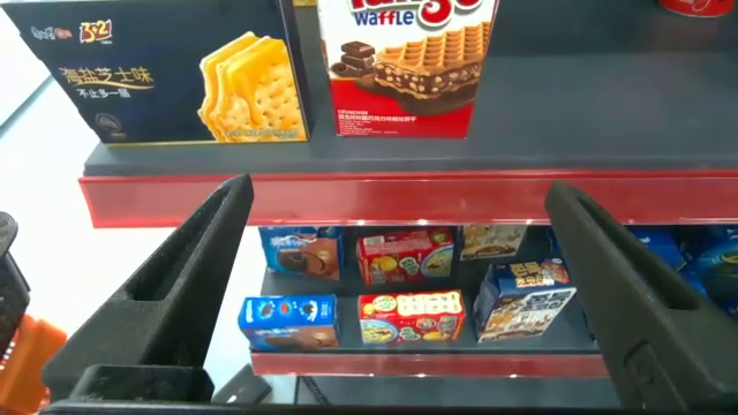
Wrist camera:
Guess the length of the dark blue cardboard cracker box @ (285,322). A rough figure will do.
Roughly 13 centimetres.
Estimate the distance that separates the wafer box @ (404,45) and the dark blue cardboard cracker box @ (285,322). A rough figure will do.
Roughly 38 centimetres.
Is the wafer box @ (404,45) or the red pack @ (406,255) the nearer one?
The wafer box.
